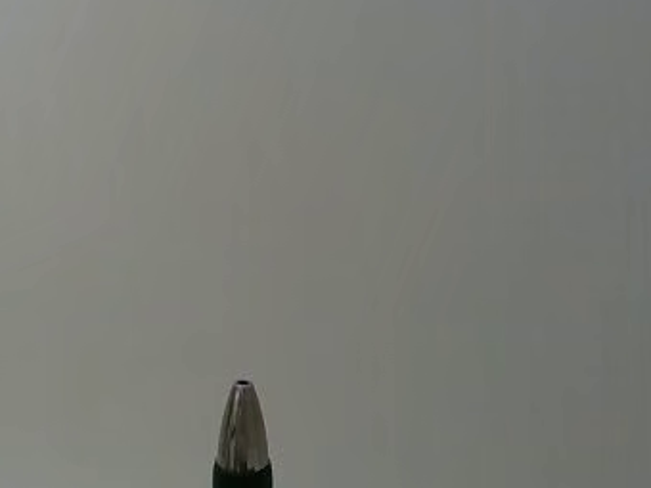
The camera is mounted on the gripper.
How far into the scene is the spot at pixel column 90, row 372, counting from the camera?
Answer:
The camera is 17.6 in from the spot at pixel column 90, row 372.
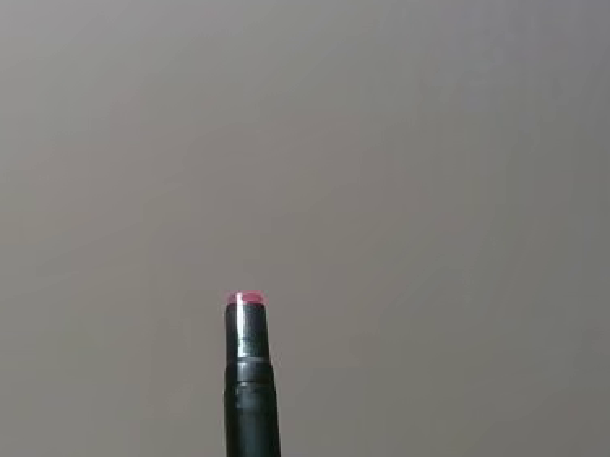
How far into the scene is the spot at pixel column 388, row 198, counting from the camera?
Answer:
The camera is 12.1 in from the spot at pixel column 388, row 198.
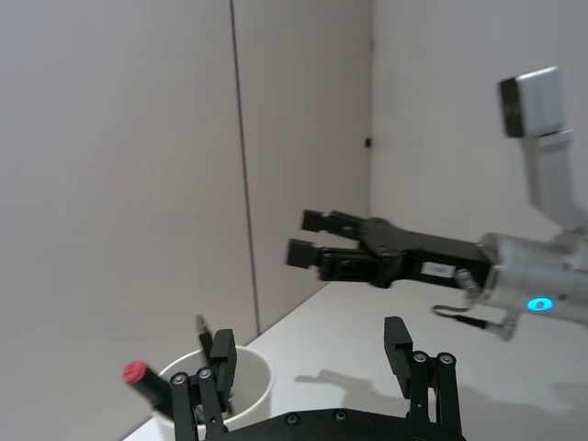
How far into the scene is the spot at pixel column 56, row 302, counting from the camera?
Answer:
The camera is 11.7 in from the spot at pixel column 56, row 302.
